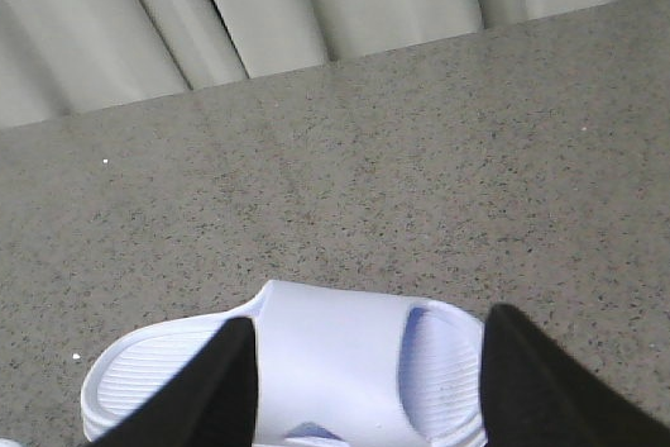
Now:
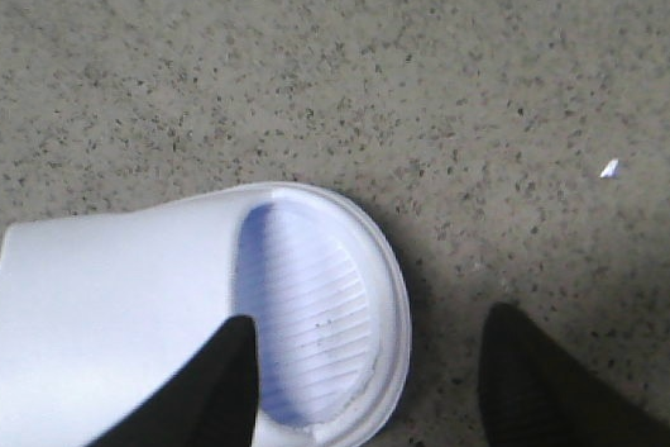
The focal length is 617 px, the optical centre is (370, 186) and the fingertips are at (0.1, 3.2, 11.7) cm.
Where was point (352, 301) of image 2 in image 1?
[469, 376]
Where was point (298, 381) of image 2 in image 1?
[426, 417]
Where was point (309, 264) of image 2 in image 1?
[442, 351]
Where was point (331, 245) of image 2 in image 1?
[461, 341]
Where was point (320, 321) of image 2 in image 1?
[444, 386]
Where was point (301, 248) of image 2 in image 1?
[439, 341]
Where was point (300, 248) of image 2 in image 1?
[438, 341]
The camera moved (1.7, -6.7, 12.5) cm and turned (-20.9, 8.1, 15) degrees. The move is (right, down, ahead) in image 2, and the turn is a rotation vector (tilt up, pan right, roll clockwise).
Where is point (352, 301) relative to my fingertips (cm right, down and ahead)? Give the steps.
In image 1: (469, 376)
Lens distortion: small
Corrected for the turn = (469, 376) rotated by (20.9, -8.1, -15) degrees = (394, 127)
Shift in y = 127 - 301 = -174 px
Pixels from centre = 127 - 186 = -59 px
Depth = (focal length * move down - pixels from centre * move ahead) / shift = (617 * (-6.7) - (-59) * 12.5) / (-174) = (-4133.9 - (-737.5)) / (-174) = -3396.4 / (-174) = 19.5 cm
Right of the camera = (x - centre x) * depth / focal length = (352 - 370) * 19.5 / 617 = -0.6 cm
Down from the camera = (y - centre y) * depth / focal length = (301 - 186) * 19.5 / 617 = 3.6 cm
Offset = (right, down, depth) - fingertips = (-0.6, 3.6, 19.5) - (0.1, 3.2, 11.7) = (-0.7, 0.4, 7.8) cm
Between the fingers? no
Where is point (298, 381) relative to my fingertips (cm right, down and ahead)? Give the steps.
In image 1: (426, 417)
Lens distortion: small
Corrected for the turn = (426, 417) rotated by (20.9, -8.1, -15) degrees = (363, 174)
Shift in y = 174 - 381 = -207 px
Pixels from centre = 174 - 186 = -12 px
Depth = (focal length * move down - pixels from centre * move ahead) / shift = (617 * (-6.7) - (-12) * 12.5) / (-207) = (-4133.9 - (-150)) / (-207) = -3983.9 / (-207) = 19.2 cm
Right of the camera = (x - centre x) * depth / focal length = (298 - 370) * 19.2 / 617 = -2.2 cm
Down from the camera = (y - centre y) * depth / focal length = (381 - 186) * 19.2 / 617 = 6.1 cm
Offset = (right, down, depth) - fingertips = (-2.2, 6.1, 19.2) - (0.1, 3.2, 11.7) = (-2.3, 2.9, 7.5) cm
Between the fingers? no
